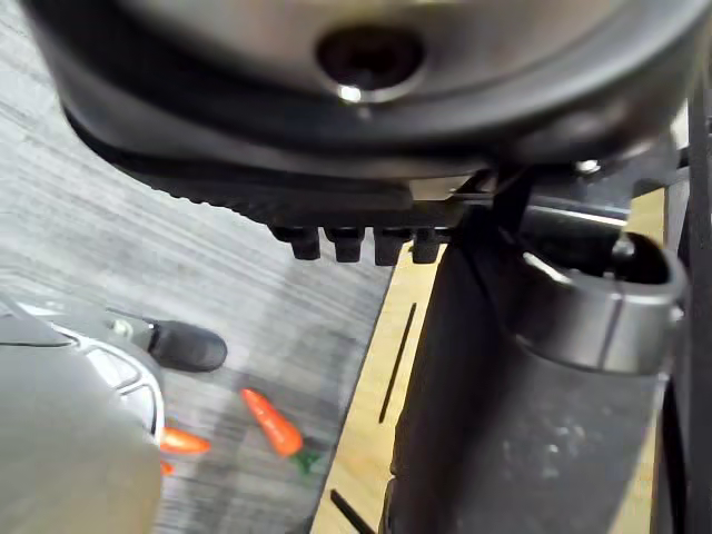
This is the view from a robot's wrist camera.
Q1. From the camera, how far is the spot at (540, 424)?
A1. Roughly 0.05 m from the viewpoint.

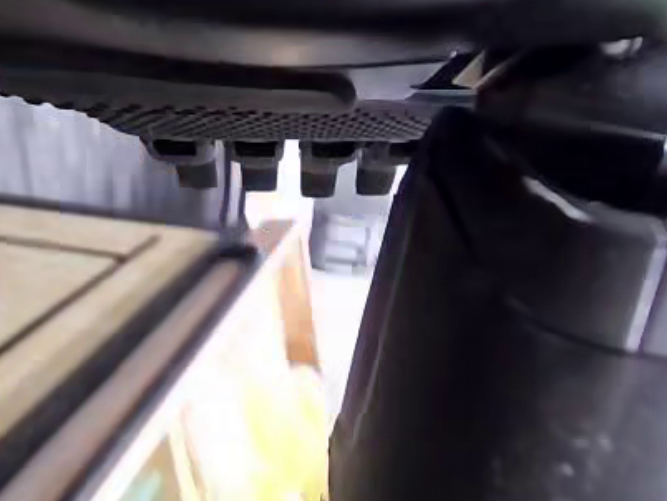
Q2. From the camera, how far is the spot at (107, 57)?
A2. Roughly 0.05 m from the viewpoint.

